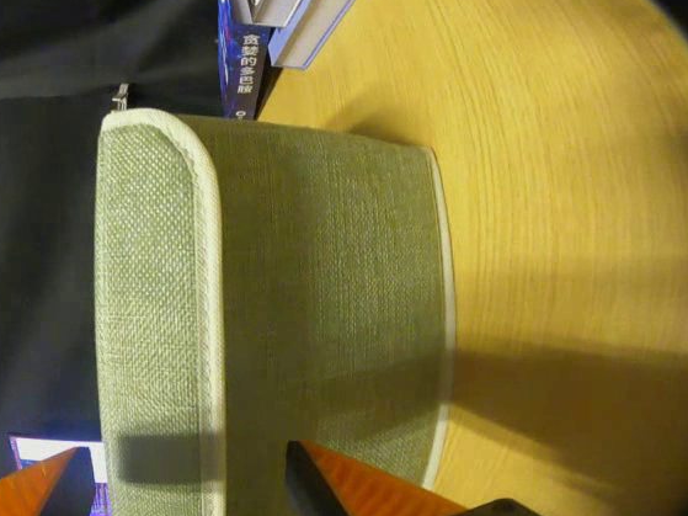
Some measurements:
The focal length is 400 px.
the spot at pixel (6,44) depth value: 58 centimeters.
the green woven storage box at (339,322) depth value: 18 centimeters.
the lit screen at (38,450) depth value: 64 centimeters.
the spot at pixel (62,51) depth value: 69 centimeters.
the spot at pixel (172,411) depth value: 13 centimeters.
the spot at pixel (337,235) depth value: 18 centimeters.
